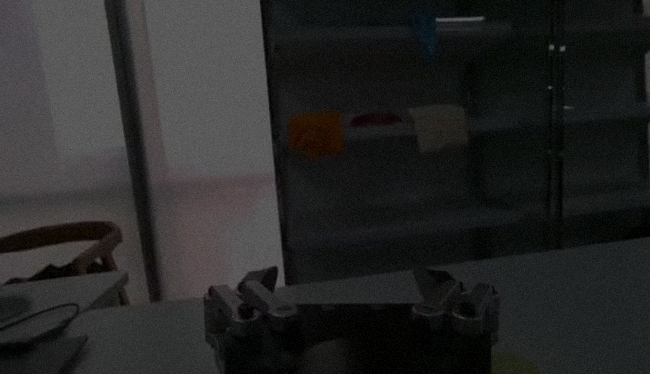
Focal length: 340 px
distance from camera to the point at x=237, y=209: 5.6 feet
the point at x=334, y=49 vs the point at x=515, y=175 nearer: The point at x=334, y=49
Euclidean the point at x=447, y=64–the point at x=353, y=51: 1.7 feet
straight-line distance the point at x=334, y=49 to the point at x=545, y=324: 3.7 feet
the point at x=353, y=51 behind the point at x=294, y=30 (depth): 0.6 feet
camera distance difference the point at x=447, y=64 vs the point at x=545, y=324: 3.7 feet
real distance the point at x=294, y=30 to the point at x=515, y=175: 4.0 feet
